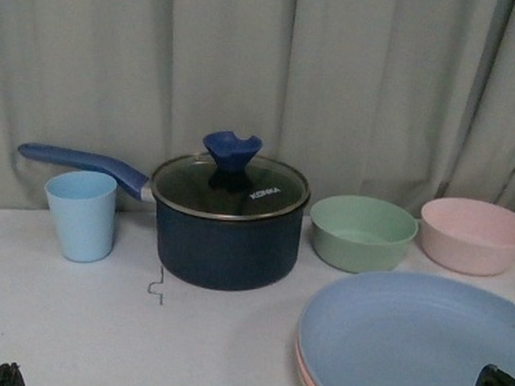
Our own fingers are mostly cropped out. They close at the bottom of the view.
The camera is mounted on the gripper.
Query: Fingertips to the blue plate near column 396, row 345, what's the distance, in centimetres?
Result: About 42.4cm straight-line.
